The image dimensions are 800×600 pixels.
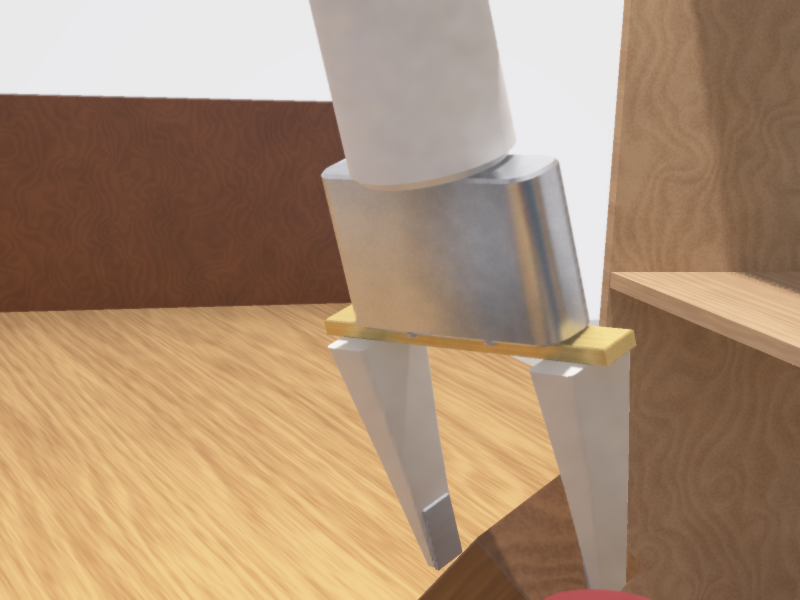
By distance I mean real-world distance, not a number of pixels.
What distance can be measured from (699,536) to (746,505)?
2.8 cm

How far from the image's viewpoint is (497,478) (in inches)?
52.42

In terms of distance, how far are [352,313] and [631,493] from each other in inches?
9.65

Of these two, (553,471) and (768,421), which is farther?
(553,471)

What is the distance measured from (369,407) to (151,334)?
3.836 feet

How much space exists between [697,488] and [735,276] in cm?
10.4

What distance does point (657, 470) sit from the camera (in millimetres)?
827

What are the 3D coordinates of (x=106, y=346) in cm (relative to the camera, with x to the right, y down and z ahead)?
(-28.0, 4.4, 170.3)

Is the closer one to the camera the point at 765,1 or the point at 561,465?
the point at 561,465

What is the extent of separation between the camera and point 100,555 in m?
1.111

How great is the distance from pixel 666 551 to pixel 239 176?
114.3 cm

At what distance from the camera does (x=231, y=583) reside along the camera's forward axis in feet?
3.525

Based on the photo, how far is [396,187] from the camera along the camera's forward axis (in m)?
0.556

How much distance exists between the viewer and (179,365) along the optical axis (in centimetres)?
164.1

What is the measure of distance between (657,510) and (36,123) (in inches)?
44.51

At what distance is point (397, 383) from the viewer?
624 mm

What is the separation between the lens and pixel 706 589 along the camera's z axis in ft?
2.783

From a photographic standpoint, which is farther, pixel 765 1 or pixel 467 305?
pixel 765 1

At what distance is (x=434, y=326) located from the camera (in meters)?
0.588

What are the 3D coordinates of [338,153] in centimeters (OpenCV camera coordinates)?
(-6.7, -16.0, 195.4)

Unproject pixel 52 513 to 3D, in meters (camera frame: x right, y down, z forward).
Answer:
(-0.231, 0.142, 1.189)

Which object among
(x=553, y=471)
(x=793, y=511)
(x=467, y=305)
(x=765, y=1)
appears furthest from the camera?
(x=553, y=471)

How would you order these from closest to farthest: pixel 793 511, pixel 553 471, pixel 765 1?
pixel 765 1, pixel 793 511, pixel 553 471
